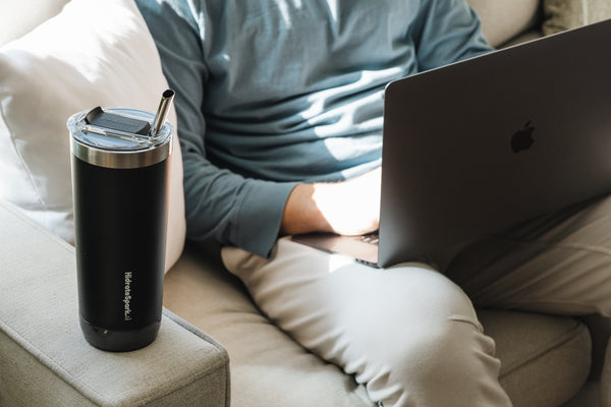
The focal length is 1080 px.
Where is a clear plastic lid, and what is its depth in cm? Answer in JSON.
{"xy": [118, 137], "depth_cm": 94.1}
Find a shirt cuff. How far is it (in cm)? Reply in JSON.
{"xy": [262, 216], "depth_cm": 141.3}
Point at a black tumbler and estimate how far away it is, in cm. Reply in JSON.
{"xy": [120, 221], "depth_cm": 95.2}
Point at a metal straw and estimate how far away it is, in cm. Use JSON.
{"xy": [162, 111], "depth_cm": 94.1}
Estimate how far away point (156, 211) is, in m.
0.968
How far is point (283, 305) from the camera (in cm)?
139.1
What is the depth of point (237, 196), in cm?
142.9
